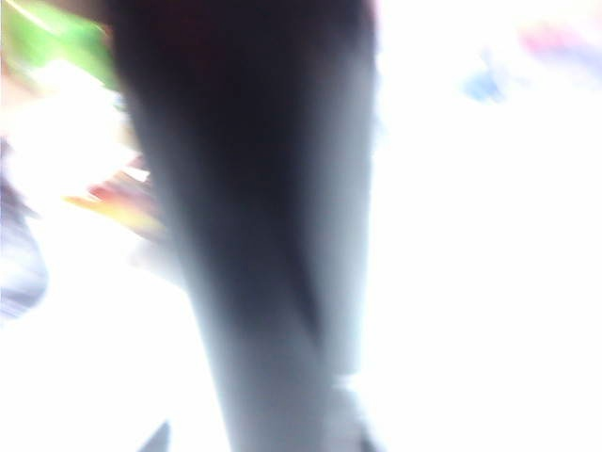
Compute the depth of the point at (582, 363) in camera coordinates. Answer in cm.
22.2 cm

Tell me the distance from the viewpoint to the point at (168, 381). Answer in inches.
8.9 in

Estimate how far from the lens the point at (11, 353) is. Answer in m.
0.246 m

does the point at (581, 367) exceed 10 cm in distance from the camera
yes

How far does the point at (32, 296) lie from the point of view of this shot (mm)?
249 mm

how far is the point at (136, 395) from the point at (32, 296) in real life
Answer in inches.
3.6 in

